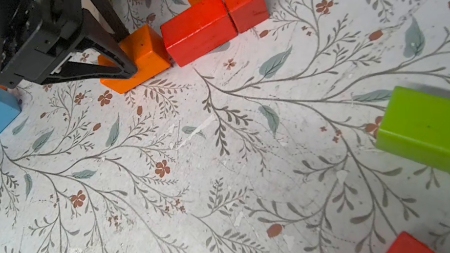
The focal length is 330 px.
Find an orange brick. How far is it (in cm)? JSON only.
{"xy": [143, 45], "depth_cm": 29.4}
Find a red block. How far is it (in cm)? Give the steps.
Pixel: (199, 29)
Edge pixels: (166, 48), (228, 13)
Size in pixels = √((228 − 166)² + (48 − 13)²) = 71 px
Actual size ≈ 5.8 cm
Depth = focal length × actual size ÷ size in pixels = 330 × 5.8 ÷ 71 = 27.0 cm
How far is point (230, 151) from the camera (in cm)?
25.6
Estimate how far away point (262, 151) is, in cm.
24.6
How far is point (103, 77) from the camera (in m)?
0.284
